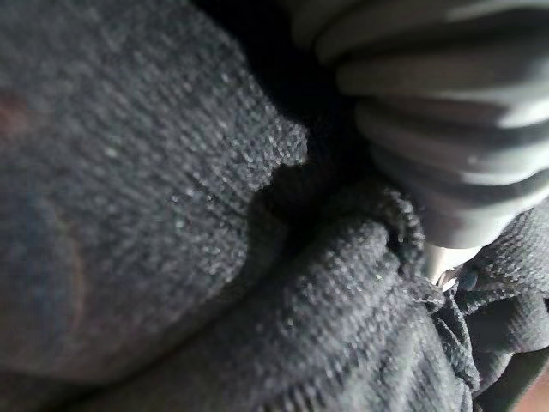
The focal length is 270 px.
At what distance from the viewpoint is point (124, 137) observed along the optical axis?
0.187ft

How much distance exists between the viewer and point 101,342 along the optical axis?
0.05 meters

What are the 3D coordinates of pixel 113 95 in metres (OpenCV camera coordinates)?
(-0.035, -0.026, 0.056)

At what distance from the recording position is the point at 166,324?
60 mm

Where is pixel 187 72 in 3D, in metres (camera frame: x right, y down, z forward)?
(-0.022, -0.034, 0.061)

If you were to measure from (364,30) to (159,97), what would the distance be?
0.150 feet

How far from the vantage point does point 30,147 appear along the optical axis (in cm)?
4.6

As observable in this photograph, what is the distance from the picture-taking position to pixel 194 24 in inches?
2.33

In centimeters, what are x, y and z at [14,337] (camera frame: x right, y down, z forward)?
(-4.6, 2.1, 4.5)

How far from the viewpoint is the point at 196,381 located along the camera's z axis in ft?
0.14

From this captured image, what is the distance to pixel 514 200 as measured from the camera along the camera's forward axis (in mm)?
55

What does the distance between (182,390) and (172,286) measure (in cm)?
2.3

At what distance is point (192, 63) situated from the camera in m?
0.06

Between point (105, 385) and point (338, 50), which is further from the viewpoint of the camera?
point (338, 50)

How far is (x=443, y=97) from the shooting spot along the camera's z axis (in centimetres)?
4.9

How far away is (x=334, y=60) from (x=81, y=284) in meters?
0.07

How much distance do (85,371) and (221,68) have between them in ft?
0.22

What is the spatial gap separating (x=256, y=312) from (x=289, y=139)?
1.63 inches

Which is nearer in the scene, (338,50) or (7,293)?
(7,293)

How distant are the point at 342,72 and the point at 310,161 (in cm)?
2.1
